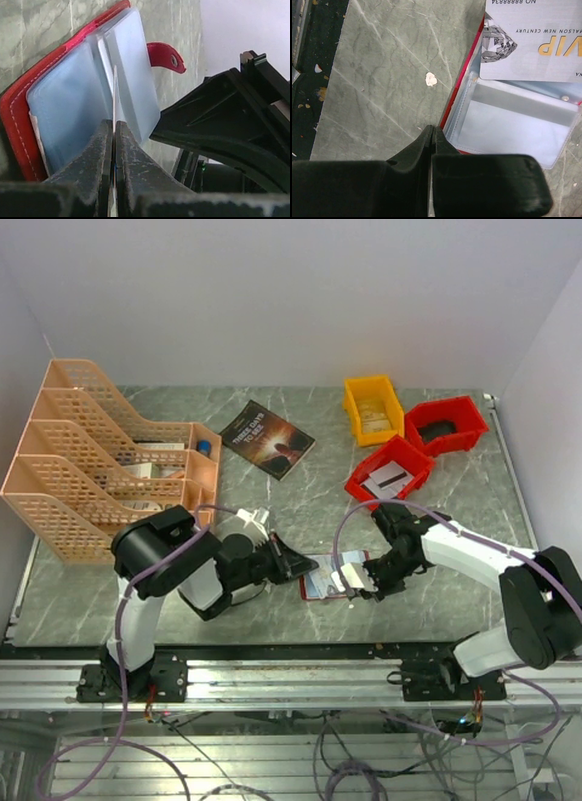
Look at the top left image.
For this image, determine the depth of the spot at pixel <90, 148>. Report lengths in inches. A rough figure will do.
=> 4
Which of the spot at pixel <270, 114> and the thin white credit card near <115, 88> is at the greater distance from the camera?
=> spot at pixel <270, 114>
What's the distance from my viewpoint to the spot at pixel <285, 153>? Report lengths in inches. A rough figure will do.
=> 8
